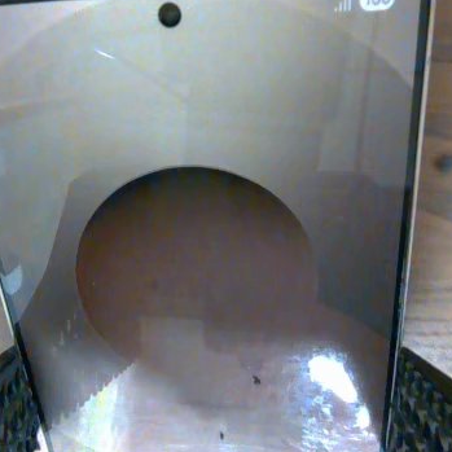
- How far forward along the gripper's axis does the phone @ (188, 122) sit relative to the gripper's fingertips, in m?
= 0.007
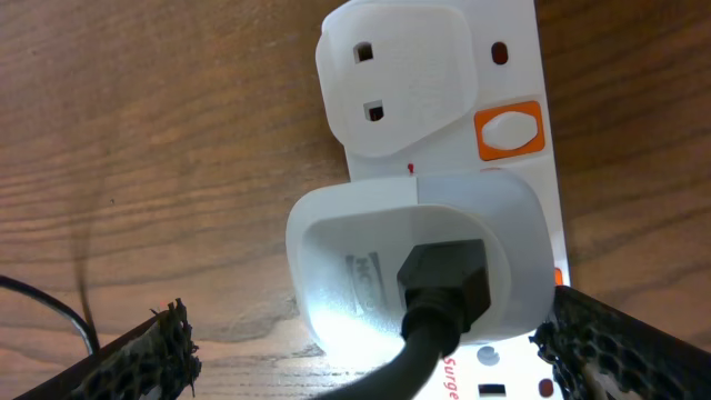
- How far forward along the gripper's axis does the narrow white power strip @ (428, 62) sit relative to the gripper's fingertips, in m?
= 0.045
